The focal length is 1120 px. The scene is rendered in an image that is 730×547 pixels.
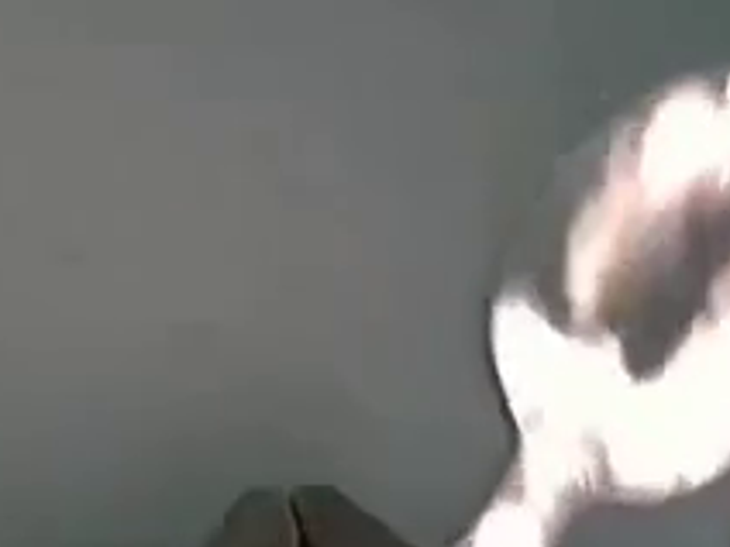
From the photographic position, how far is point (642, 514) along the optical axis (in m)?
0.17

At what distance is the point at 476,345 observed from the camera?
0.17m

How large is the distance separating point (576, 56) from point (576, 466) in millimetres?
64

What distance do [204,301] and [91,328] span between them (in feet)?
0.06

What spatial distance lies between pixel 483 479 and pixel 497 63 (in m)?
0.07

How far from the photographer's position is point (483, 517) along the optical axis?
6.62 inches

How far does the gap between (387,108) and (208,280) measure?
0.04 m

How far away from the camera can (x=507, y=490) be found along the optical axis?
17.0 centimetres

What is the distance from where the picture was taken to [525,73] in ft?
0.60

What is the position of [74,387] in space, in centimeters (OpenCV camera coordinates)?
(-4.5, 1.8, 16.7)

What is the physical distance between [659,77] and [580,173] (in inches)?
0.78

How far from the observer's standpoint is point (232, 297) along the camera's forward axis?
0.564ft

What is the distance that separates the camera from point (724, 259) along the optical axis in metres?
0.18

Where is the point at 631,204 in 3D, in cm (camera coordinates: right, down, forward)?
(3.9, -1.0, 17.9)

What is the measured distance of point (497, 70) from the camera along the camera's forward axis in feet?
0.60

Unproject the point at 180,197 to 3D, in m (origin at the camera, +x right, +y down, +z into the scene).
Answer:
(-0.029, -0.012, 0.174)

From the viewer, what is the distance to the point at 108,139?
0.571ft

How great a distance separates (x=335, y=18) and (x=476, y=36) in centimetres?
2.2
